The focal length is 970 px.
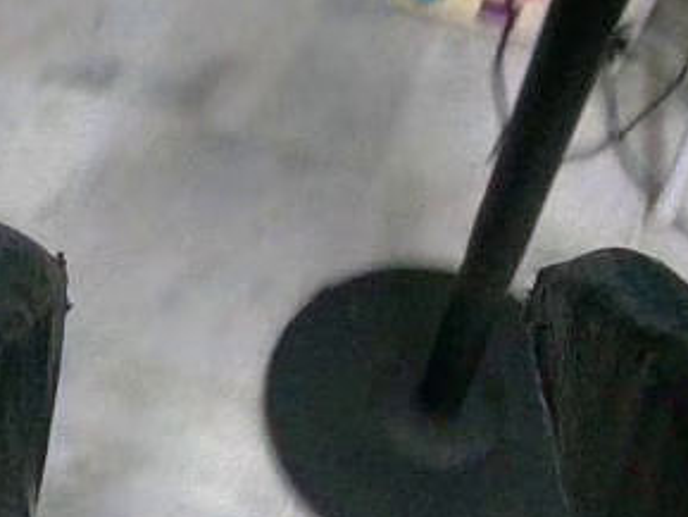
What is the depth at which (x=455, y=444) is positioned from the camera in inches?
31.58

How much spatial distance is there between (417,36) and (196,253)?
1.224 ft

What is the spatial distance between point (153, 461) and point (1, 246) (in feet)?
2.373

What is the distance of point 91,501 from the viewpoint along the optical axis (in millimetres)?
756

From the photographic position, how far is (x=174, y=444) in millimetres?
789

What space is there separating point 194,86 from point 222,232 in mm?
187

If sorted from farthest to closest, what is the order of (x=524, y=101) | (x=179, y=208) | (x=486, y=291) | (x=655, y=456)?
(x=179, y=208) → (x=486, y=291) → (x=524, y=101) → (x=655, y=456)

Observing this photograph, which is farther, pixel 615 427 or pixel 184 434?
pixel 184 434

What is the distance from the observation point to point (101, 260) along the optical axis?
34.25 inches

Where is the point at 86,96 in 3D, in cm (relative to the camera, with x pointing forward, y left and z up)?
(97.6, 26.8, 16.9)

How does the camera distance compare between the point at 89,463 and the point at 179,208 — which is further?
the point at 179,208

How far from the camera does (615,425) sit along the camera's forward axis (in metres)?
0.084

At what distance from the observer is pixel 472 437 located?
806 millimetres

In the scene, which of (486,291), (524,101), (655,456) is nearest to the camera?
(655,456)

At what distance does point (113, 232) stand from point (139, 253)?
35 millimetres

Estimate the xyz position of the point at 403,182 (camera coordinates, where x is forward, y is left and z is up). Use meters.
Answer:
(0.954, -0.056, 0.075)

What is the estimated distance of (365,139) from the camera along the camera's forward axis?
3.216 feet

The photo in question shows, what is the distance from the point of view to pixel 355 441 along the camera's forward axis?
79.5 centimetres

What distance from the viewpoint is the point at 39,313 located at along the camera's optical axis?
0.270 ft

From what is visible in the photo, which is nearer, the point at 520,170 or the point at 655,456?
the point at 655,456

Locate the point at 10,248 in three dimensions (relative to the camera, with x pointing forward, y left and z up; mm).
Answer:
(87, 31, 1)

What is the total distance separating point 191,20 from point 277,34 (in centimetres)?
9.8

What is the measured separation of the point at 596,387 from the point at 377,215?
843mm
